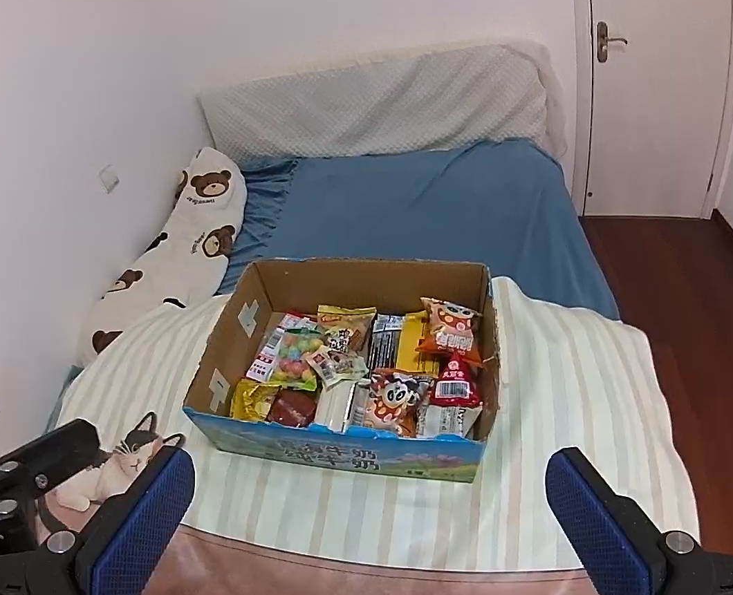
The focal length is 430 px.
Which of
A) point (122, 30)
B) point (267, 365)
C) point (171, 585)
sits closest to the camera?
point (171, 585)

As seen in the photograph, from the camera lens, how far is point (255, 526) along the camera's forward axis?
1.440 feet

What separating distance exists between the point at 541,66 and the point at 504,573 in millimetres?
1716

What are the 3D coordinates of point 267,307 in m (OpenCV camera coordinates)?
(-0.149, 0.015, 0.638)

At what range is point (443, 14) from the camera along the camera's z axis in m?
1.40

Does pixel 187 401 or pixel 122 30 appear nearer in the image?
pixel 187 401

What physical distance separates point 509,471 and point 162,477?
0.43m

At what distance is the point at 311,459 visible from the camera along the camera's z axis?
464mm

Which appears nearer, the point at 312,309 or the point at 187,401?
the point at 187,401

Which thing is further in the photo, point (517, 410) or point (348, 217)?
point (348, 217)

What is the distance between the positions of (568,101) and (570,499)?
6.268 feet

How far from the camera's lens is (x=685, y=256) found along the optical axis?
1616 millimetres

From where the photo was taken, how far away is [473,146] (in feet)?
5.38

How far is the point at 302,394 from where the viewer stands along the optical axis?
52.9 centimetres

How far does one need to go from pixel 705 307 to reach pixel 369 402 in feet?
5.60

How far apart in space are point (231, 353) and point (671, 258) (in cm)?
195.3

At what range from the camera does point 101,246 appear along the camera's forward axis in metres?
1.21

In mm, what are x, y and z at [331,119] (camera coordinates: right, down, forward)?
(-148, -764, 1718)

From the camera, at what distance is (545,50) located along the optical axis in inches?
55.24

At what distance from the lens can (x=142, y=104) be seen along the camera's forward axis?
136.6cm

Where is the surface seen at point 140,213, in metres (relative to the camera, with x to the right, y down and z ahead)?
(-0.827, -0.322, 1.402)

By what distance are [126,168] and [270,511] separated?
1.36 metres

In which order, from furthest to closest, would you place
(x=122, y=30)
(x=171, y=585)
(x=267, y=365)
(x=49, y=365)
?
(x=122, y=30), (x=49, y=365), (x=267, y=365), (x=171, y=585)
